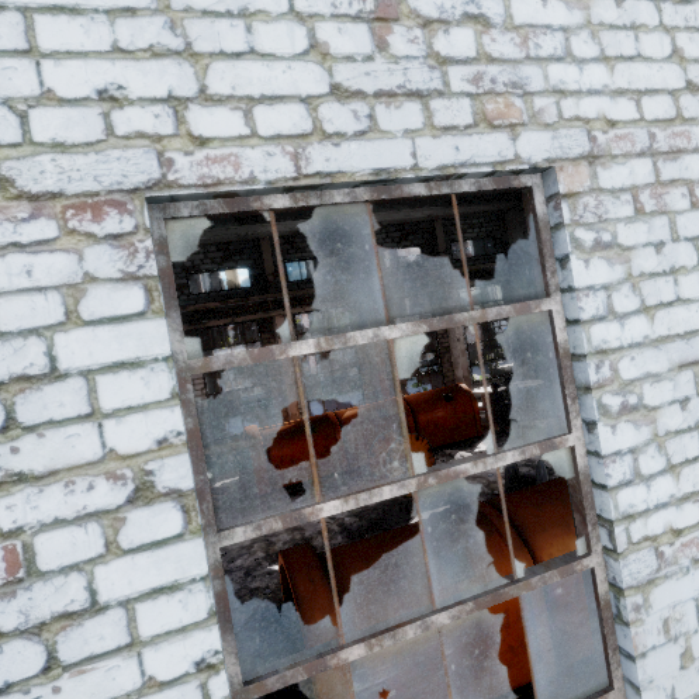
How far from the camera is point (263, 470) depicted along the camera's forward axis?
1616 cm

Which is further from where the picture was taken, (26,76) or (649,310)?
(649,310)

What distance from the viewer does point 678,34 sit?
379 centimetres

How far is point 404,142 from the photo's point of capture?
3.00 metres

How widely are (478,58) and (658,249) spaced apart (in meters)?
2.09

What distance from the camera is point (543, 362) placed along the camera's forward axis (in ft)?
77.5

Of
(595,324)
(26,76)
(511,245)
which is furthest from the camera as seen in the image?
(511,245)

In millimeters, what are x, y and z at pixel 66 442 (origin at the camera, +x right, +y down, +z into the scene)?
(-1526, 495, 2381)

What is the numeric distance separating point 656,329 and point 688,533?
5.43ft

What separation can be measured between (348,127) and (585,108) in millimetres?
1975

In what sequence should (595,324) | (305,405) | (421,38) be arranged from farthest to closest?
(305,405) > (595,324) > (421,38)

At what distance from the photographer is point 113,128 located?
7.99 ft

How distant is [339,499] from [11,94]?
9.91 ft

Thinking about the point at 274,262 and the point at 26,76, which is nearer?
the point at 26,76

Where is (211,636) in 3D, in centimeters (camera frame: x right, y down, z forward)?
(-80, 164, 263)

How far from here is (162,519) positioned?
8.32 feet

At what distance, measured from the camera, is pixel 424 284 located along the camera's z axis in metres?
22.3

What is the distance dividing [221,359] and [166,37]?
6.33ft

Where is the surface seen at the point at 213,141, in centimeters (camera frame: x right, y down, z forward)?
(-82, -125, 261)

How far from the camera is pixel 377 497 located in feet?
10.2

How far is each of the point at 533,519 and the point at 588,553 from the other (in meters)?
4.01

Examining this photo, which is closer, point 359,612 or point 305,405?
point 359,612

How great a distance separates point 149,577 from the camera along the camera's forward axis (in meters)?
2.52
